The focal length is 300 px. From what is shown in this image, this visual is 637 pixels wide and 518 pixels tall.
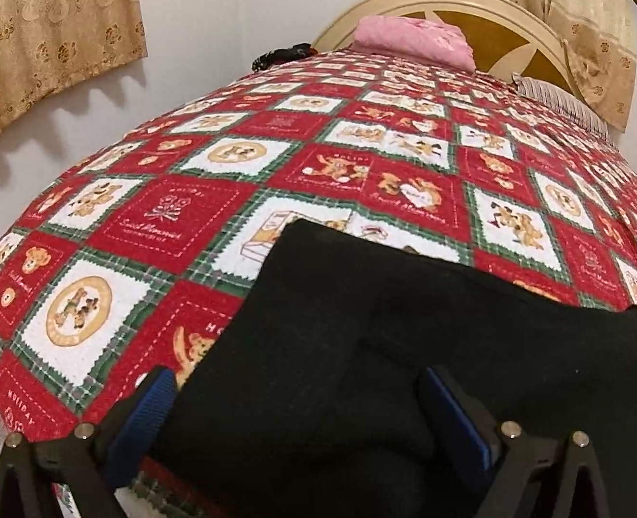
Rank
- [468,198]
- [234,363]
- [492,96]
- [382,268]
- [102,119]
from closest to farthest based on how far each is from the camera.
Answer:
[234,363] < [382,268] < [468,198] < [492,96] < [102,119]

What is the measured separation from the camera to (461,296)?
122 millimetres

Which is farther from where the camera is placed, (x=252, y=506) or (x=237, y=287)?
(x=237, y=287)

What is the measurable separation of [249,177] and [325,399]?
0.180m

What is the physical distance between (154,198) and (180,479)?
198mm

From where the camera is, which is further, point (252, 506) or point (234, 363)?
point (234, 363)

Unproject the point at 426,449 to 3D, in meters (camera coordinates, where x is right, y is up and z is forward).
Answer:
(0.039, -0.065, 0.082)

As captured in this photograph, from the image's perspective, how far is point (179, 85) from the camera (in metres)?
1.203

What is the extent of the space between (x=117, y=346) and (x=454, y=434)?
0.150 m

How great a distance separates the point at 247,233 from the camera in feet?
0.576

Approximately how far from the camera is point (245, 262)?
16.0 centimetres

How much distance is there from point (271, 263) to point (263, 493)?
9.3 cm

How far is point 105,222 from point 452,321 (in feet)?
0.776

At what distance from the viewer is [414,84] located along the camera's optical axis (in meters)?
0.596

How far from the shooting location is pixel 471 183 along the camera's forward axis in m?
0.239

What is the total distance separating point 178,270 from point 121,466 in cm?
11.6

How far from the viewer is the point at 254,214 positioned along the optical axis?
0.189m

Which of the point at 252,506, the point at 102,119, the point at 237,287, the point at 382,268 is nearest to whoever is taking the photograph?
the point at 252,506

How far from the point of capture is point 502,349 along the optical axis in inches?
4.24

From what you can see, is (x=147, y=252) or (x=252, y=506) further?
(x=147, y=252)

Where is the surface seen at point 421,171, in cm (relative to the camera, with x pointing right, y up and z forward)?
(9.3, 8.0, 24.7)

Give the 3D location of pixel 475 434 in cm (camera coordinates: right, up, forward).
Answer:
(4.5, -4.7, 6.3)

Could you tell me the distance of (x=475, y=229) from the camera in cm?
19.1
